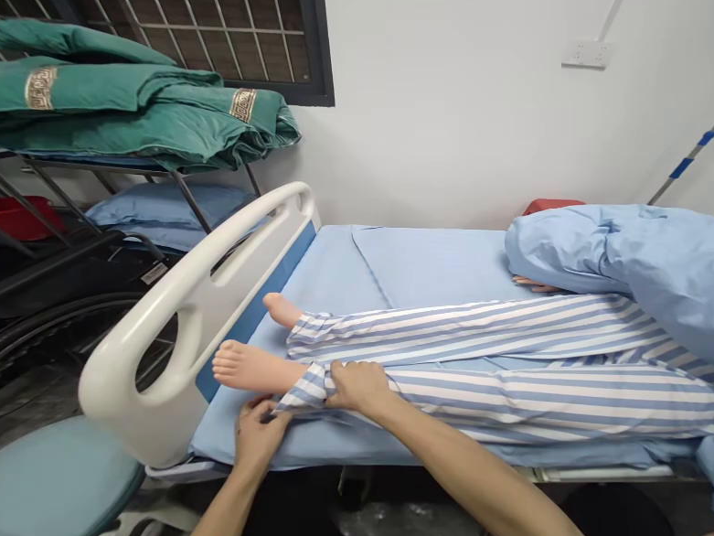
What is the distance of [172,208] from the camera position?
4.422 feet

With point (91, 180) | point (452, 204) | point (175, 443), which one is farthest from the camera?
point (91, 180)

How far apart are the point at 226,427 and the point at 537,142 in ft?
5.241

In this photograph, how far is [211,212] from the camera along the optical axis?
1367mm

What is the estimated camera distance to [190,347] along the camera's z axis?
51.7cm

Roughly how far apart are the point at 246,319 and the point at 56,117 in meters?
1.045

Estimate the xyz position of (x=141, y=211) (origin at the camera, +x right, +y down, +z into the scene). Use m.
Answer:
(-0.896, -0.321, 1.401)

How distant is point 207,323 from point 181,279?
123 mm

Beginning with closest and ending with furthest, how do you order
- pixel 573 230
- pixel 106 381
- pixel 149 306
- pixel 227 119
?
pixel 106 381 < pixel 149 306 < pixel 573 230 < pixel 227 119

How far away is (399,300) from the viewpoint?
74.2cm

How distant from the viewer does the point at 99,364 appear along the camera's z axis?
397 mm

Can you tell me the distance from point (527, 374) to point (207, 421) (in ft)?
1.769

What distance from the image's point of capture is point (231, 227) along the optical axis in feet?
1.918

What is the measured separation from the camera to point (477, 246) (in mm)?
976

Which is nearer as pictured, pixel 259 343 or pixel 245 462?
pixel 245 462

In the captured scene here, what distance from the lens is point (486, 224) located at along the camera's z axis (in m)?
1.417

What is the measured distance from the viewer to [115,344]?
1.333ft

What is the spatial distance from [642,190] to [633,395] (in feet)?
4.709

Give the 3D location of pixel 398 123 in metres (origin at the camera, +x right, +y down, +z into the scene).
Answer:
(0.182, -0.800, 1.161)

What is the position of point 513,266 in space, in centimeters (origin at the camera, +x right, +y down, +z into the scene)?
(49.8, -0.7, 82.6)

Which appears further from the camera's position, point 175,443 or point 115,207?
point 115,207

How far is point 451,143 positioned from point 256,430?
1363 mm
